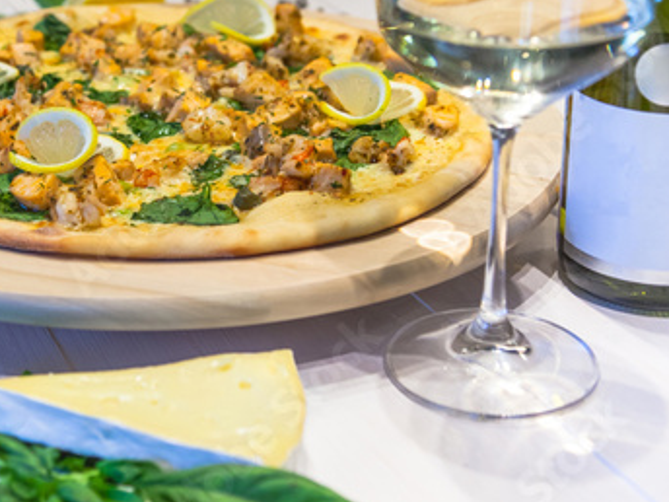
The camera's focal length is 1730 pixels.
Estimate the lemon slice on pizza seen at 55,141's real width, not how big it looks in the image. I need it in cm. 4.1 cm, roughly.
Tell me the distance from the camera to the lemon slice on pizza seen at 55,141. I need it in cm. That's 80.1 cm.
